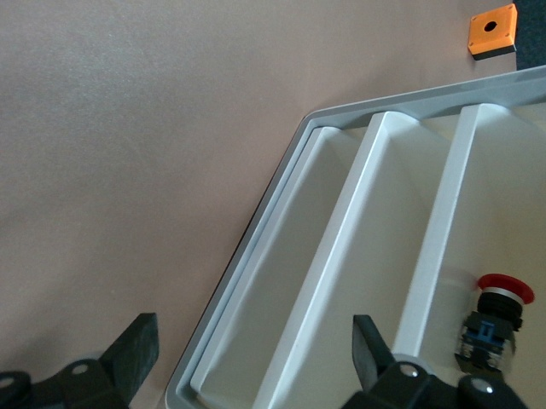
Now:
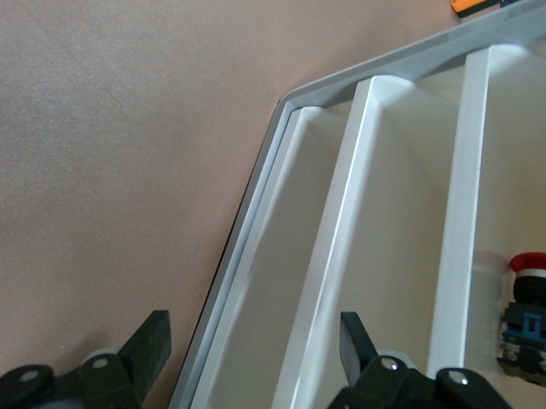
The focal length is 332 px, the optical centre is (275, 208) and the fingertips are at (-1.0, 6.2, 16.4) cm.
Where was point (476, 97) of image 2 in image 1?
[463, 142]
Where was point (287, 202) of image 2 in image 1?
[300, 205]
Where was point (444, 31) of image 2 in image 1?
[447, 85]
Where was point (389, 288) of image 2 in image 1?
[375, 287]
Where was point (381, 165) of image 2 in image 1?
[382, 186]
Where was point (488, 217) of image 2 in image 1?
[464, 240]
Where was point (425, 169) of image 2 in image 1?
[419, 194]
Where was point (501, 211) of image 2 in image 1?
[477, 237]
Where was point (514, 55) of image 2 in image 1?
[499, 114]
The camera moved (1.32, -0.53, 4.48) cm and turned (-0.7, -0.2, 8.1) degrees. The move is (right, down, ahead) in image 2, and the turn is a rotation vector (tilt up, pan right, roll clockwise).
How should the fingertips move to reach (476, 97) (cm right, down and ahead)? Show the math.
In image 1: (463, 142)
Lens distortion: small
Corrected for the turn = (463, 142) rotated by (0.7, 0.2, -8.1) degrees = (454, 112)
Shift in x = 454 - 476 = -22 px
Pixels from centre = 454 - 275 = 179 px
Depth = (focal length * move right - pixels from centre * move ahead) / shift = (332 * 1.32 - 179 * 4.48) / (-22) = (438.24 - 801.92) / (-22) = -363.68 / (-22) = 16.5 cm
Right of the camera = (x - centre x) * depth / focal length = (476 - 275) * 16.5 / 332 = 10.0 cm
Down from the camera = (y - centre y) * depth / focal length = (97 - 208) * 16.5 / 332 = -5.5 cm
From the fingertips = (right, down, depth) - fingertips = (10.0, -5.5, 16.5) - (-1.0, 6.2, 16.4) = (11.0, -11.7, 0.1) cm
Would closing now pinch that exact spot? no
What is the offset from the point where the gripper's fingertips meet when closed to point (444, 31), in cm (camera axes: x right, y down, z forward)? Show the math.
In image 1: (447, 85)
Lens distortion: small
Corrected for the turn = (447, 85) rotated by (0.7, 0.2, -8.1) degrees = (430, 57)
Shift in y = 57 - 31 = 26 px
Pixels from centre = 57 - 208 = -151 px
Depth = (focal length * move down - pixels from centre * move ahead) / shift = (332 * (-0.53) - (-151) * 4.48) / 26 = (-175.96 - (-676.48)) / 26 = 500.52 / 26 = 19.3 cm
Right of the camera = (x - centre x) * depth / focal length = (444 - 275) * 19.3 / 332 = 9.8 cm
Down from the camera = (y - centre y) * depth / focal length = (31 - 208) * 19.3 / 332 = -10.3 cm
From the fingertips = (right, down, depth) - fingertips = (9.8, -10.3, 19.3) - (-1.0, 6.2, 16.4) = (10.8, -16.5, 2.9) cm
Would closing now pinch that exact spot? no
